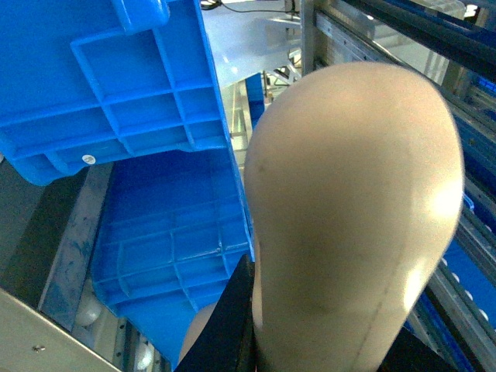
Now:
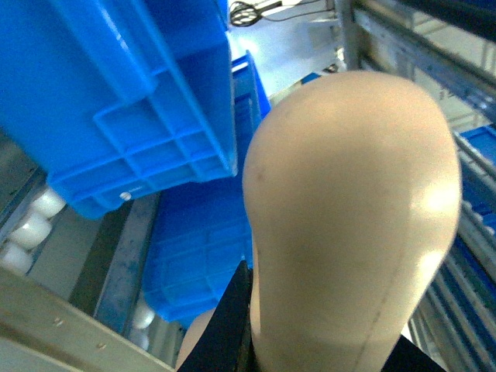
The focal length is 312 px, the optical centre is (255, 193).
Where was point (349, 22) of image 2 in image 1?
[310, 25]
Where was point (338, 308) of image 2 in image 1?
moved
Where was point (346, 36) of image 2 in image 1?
[305, 39]
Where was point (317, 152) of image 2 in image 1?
moved
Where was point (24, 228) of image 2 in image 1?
out of view
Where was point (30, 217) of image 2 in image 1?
out of view
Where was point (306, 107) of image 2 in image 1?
on the gripper
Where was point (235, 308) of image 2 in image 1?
on the gripper
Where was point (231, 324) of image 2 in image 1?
on the gripper
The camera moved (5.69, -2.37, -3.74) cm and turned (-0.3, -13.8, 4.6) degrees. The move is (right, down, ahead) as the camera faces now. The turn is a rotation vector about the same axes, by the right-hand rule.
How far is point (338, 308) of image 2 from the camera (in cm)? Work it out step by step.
Match in image 1: it moved, so can't triangulate
Depth ~ 5.9 cm
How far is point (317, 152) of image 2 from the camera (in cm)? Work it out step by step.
Match in image 1: it moved, so can't triangulate
Depth ~ 5.4 cm
